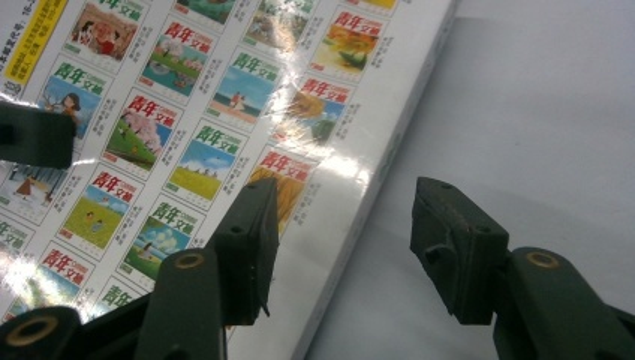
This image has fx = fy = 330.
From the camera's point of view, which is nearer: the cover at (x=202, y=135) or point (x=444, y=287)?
point (x=444, y=287)

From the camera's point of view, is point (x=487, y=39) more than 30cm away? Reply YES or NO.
NO.

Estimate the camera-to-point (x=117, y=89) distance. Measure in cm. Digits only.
16.6

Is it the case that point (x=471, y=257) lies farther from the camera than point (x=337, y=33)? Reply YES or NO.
NO.

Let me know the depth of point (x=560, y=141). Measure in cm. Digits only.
12.4

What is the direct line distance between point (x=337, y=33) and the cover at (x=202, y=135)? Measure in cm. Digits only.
7.2

